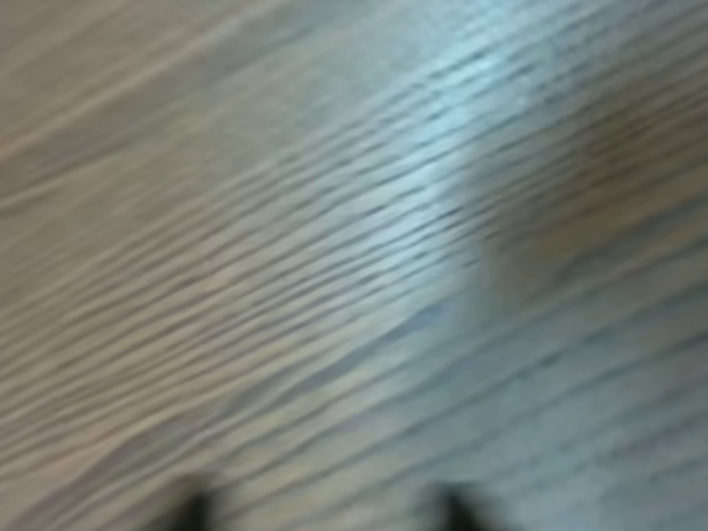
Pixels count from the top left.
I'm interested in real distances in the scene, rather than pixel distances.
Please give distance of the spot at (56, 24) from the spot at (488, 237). I get 14.0 cm.
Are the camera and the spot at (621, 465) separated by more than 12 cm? yep
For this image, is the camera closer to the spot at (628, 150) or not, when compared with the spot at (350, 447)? yep
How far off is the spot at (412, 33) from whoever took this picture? Maybe 18.8 cm.
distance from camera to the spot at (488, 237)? It's about 19.6 cm away.
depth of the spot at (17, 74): Approximately 22.4 cm.
